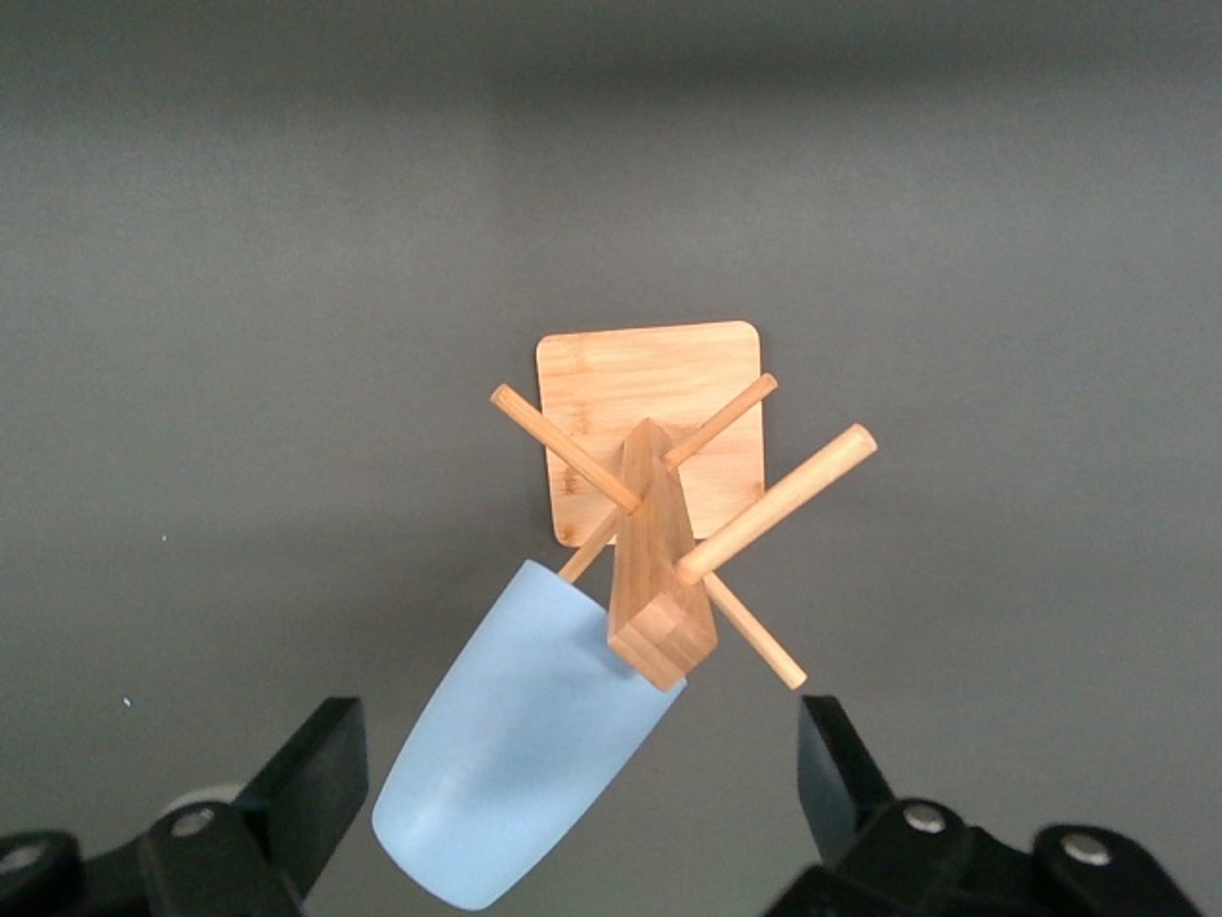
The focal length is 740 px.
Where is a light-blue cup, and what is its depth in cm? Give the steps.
Location: (537, 715)
Edges: (410, 874), (606, 623)
Span in the image = sqrt((606 - 410)**2 + (874 - 623)**2) = 318 px
Actual span ~ 10.4 cm
Depth = focal length * actual span / span in the image = 740 * 10.4 / 318 = 24.2 cm
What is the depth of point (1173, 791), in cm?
61.3
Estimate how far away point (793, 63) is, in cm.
50.8
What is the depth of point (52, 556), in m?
0.59
